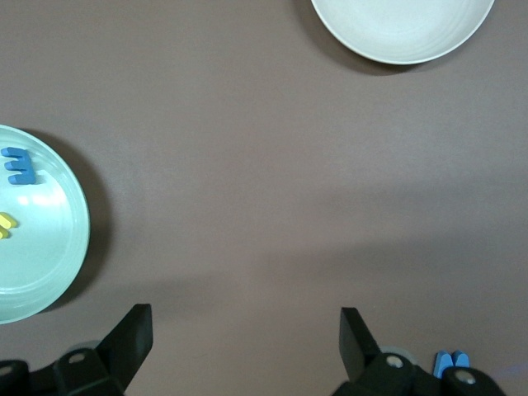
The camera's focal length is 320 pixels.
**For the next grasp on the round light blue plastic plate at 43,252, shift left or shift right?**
Left.

